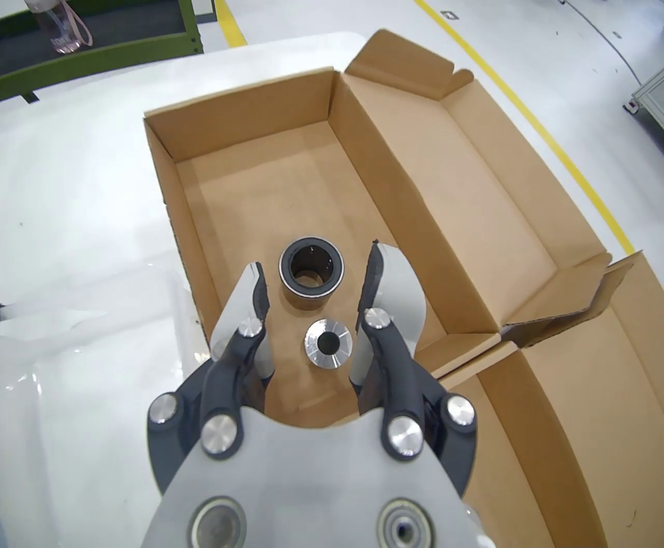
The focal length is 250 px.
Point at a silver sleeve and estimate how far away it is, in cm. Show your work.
Location: (314, 346)
Edges: (328, 319), (328, 369)
Apparent size = 369 - 319 = 50 px
Real size ≈ 3.8 cm
Depth = focal length · real size / apparent size = 250 · 3.8 / 50 = 19.0 cm
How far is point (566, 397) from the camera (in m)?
0.185
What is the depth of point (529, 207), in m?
0.320
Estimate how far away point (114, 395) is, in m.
0.212
